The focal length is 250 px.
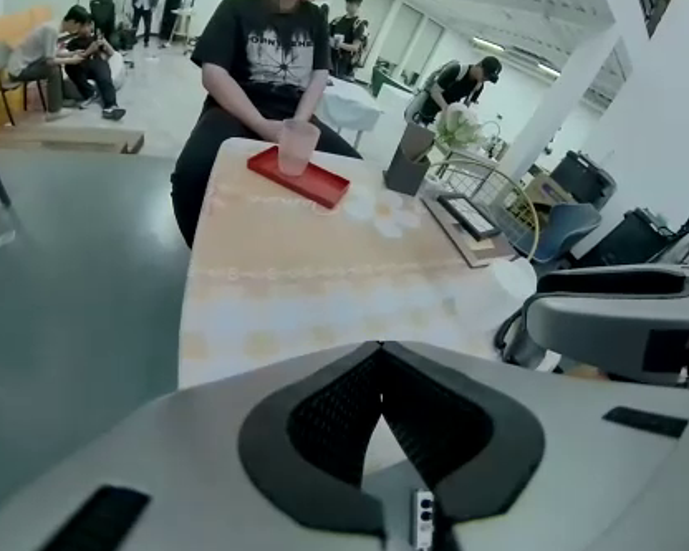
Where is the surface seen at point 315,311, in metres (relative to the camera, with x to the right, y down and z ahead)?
(-0.037, 0.047, 0.325)

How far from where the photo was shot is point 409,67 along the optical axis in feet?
14.646

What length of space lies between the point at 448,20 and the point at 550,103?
4.536 m

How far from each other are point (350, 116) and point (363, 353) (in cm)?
217.6

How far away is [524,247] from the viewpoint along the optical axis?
111.0cm

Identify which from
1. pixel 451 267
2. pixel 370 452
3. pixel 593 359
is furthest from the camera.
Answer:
pixel 451 267

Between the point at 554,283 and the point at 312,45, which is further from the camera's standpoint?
the point at 312,45

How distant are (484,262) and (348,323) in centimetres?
33.1

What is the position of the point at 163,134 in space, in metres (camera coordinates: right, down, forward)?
(-1.615, -1.117, 1.724)

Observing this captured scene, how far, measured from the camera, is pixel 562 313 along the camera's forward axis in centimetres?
8.5

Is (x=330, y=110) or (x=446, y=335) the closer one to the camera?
(x=446, y=335)

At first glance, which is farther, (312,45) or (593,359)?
(312,45)

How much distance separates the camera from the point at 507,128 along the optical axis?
4263 mm

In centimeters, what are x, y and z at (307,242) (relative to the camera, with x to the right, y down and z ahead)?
(-5.9, -5.1, 39.1)

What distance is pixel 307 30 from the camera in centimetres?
63.9

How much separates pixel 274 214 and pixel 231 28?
2.354 ft

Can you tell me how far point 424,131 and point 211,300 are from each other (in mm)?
563

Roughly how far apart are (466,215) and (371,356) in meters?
0.532

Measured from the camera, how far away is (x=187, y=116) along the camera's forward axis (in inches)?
78.05

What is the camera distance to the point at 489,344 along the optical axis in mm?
367

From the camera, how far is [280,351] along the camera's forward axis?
0.281 meters

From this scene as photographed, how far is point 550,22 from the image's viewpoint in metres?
1.727

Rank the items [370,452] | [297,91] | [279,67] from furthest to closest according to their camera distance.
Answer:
[297,91], [279,67], [370,452]
